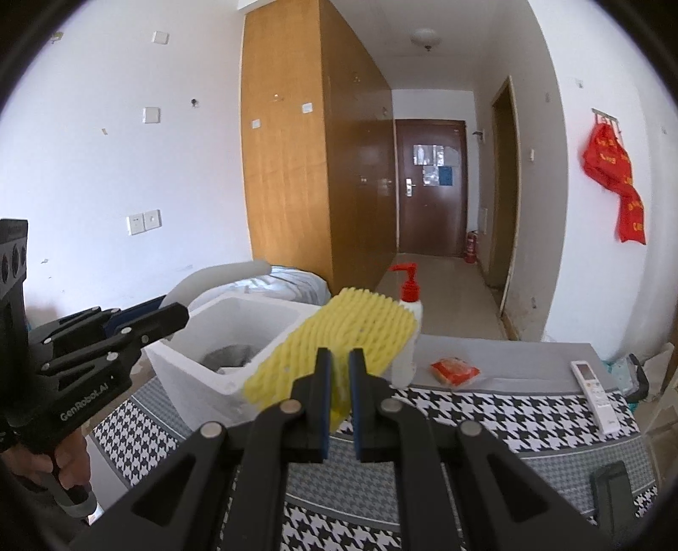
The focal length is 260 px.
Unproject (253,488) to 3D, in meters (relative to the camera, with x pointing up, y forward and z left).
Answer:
(-0.049, 0.047, 0.021)

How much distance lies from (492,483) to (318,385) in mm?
69

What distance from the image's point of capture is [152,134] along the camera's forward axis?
812mm

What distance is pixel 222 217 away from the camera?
138.2 cm

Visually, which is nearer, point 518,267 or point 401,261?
point 518,267

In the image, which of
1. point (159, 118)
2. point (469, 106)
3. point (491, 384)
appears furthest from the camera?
point (469, 106)

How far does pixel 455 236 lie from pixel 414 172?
3.572 feet

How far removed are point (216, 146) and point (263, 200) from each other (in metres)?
0.46

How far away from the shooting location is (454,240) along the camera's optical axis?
3494mm

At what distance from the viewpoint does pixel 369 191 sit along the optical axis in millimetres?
2147

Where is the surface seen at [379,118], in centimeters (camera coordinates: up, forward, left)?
(180.9, 231.3, -41.9)

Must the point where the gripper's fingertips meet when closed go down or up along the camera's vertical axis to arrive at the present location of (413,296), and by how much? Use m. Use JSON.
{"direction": "up", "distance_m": 0.026}

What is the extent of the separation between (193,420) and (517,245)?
2.13m

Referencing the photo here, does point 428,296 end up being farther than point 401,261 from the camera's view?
No

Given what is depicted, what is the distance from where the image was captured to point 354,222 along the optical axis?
1.85 metres

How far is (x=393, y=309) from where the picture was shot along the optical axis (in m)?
0.17

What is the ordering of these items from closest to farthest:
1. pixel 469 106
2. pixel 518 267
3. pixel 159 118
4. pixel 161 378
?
pixel 161 378
pixel 159 118
pixel 518 267
pixel 469 106

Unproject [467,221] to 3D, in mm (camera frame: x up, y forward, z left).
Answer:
(963, 3323, -1836)

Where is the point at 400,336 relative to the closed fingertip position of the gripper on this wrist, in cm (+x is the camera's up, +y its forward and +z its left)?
(0.9, 1.9, -3.4)

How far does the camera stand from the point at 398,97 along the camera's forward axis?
2.94 metres

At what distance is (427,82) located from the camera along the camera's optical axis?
2518 mm

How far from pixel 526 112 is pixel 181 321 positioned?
2036 millimetres

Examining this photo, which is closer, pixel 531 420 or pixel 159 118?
pixel 531 420

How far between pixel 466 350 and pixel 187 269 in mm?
1296

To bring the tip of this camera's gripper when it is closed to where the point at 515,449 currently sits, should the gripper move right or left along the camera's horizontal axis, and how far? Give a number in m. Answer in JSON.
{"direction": "right", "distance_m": 0.235}

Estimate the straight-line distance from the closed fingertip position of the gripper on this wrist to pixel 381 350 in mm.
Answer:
23

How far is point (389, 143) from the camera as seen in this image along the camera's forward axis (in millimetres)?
2894
